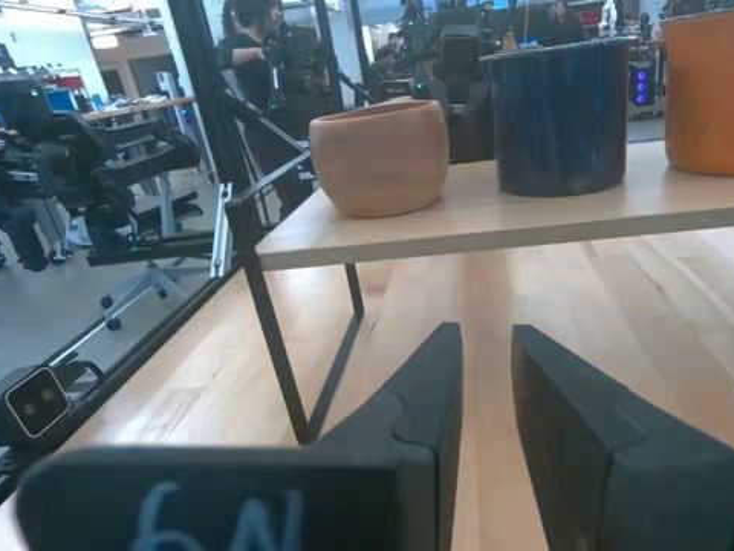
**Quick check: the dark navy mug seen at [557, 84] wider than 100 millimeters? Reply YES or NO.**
NO.

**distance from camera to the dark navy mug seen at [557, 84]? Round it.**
0.30 meters.

